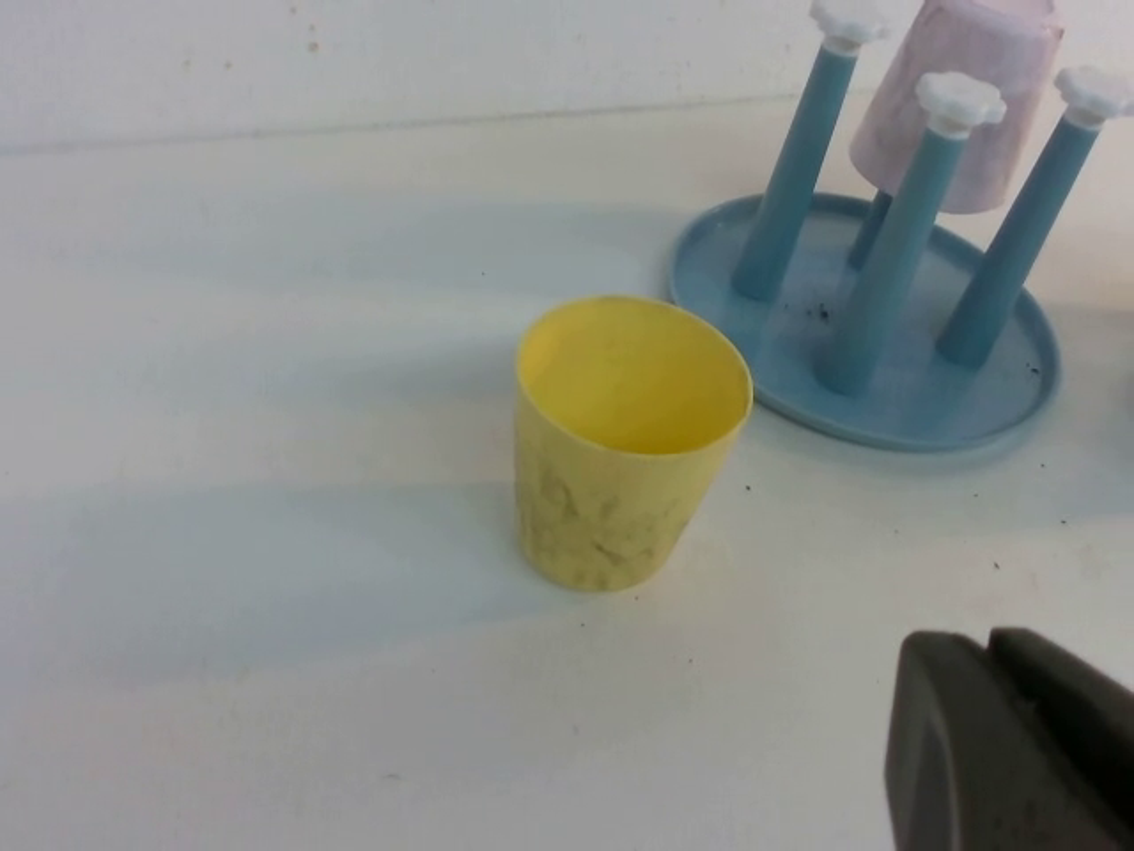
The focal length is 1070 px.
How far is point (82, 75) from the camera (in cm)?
54.4
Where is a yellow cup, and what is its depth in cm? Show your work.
Position in the image: (635, 390)
Opposite edges: (634, 298), (634, 582)
Size in pixels = 582 - 298 = 284 px
Actual size: about 10.4 cm
Depth = focal length * actual size / size in pixels = 1070 * 10.4 / 284 = 39.2 cm
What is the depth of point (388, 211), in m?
0.56
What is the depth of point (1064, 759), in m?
0.09
